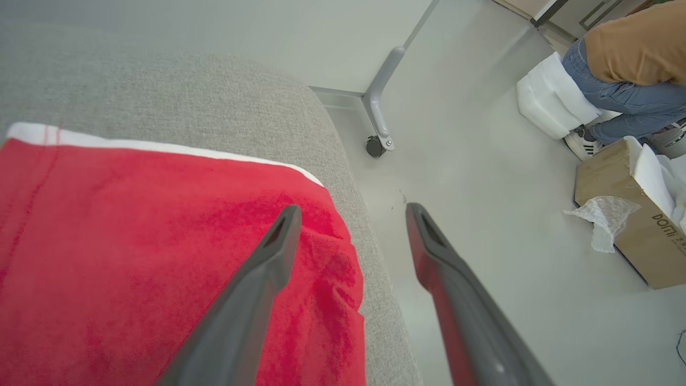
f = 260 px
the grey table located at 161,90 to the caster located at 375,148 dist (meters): 0.61
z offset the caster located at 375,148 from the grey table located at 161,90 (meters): 0.56
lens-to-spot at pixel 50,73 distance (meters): 0.16
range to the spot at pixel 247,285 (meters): 0.07
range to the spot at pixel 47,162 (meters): 0.14
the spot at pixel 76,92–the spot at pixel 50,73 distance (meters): 0.02
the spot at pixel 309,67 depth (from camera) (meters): 0.67
